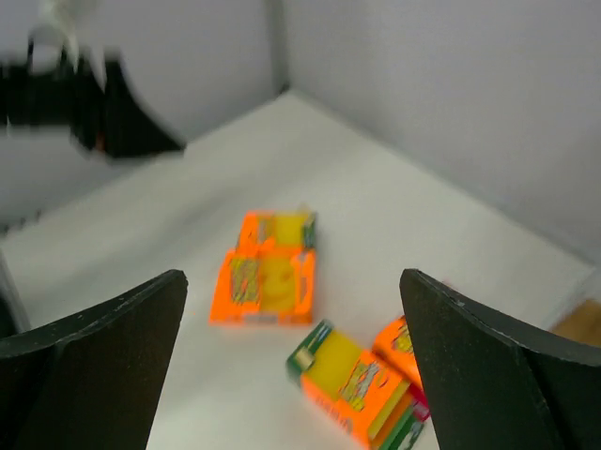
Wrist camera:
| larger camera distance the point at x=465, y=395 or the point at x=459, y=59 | The point at x=459, y=59 |
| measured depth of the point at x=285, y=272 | 0.518m |
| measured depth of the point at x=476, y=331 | 0.089m |
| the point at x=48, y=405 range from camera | 0.068m |
